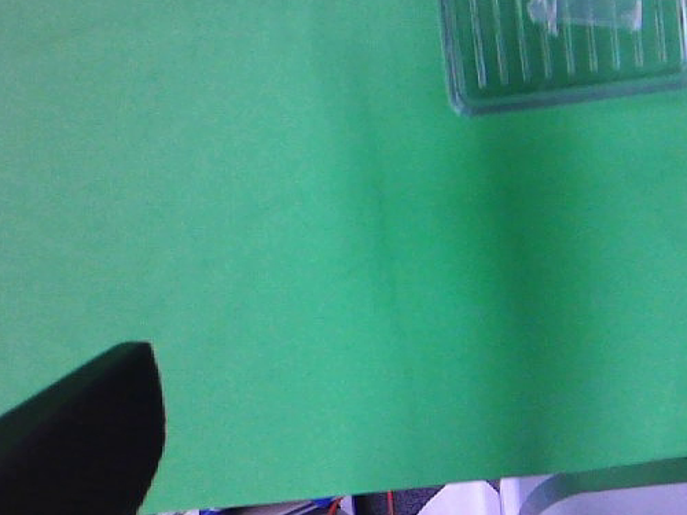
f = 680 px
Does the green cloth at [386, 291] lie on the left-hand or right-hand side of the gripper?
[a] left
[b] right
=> [a]
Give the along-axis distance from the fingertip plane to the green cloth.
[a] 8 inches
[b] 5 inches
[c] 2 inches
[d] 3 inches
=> [a]
